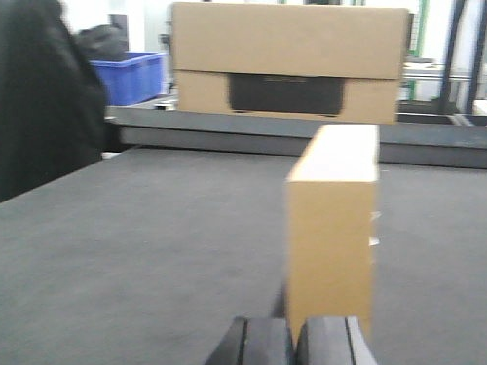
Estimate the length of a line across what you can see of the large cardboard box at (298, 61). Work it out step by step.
Physical size: about 43.7 cm
Opposite edges: (174, 57), (401, 66)
Size in the image = sqrt((401 - 174)^2 + (66 - 57)^2) = 227 px
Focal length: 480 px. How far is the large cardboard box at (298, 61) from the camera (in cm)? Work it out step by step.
Depth = focal length * physical size / size in the image = 480 * 43.7 / 227 = 92.4 cm
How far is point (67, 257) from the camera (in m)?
0.515
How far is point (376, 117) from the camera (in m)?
0.946
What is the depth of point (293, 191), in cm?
27.8
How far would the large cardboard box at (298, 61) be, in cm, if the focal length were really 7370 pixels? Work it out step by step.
Depth = focal length * physical size / size in the image = 7370 * 43.7 / 227 = 1418.8 cm
